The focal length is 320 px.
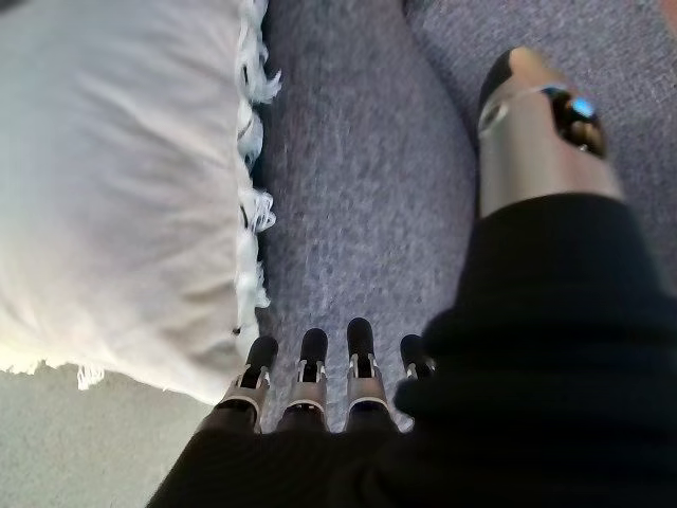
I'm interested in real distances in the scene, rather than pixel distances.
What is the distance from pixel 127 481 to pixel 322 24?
61.2cm

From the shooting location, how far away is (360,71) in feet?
1.070

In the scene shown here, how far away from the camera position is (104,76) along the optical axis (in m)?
0.215

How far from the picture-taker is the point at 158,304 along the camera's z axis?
201 mm

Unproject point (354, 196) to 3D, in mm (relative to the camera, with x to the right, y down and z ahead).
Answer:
(17, -59, 298)

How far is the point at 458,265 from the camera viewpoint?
0.465 m

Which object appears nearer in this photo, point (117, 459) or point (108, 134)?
point (108, 134)

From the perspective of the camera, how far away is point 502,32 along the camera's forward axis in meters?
0.483

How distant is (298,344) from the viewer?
0.260 m

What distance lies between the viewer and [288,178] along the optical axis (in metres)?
0.291

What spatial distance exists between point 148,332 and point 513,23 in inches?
23.82

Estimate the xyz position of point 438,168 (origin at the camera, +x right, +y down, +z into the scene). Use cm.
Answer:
(14.0, -12.6, 44.5)

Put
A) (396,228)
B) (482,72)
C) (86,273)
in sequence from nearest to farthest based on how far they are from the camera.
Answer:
(86,273) < (396,228) < (482,72)

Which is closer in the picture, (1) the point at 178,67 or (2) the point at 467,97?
(1) the point at 178,67

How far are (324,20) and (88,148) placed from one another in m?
0.235

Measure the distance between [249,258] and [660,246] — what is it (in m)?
0.736

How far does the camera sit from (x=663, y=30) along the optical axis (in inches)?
19.40

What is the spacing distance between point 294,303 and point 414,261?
0.486 ft

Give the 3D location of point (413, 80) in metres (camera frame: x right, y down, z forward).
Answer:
(0.099, -0.232, 0.420)

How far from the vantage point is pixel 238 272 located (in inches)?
9.44

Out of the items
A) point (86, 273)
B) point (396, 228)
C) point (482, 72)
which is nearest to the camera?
point (86, 273)

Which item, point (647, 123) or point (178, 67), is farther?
point (647, 123)

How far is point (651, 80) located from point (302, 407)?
793mm
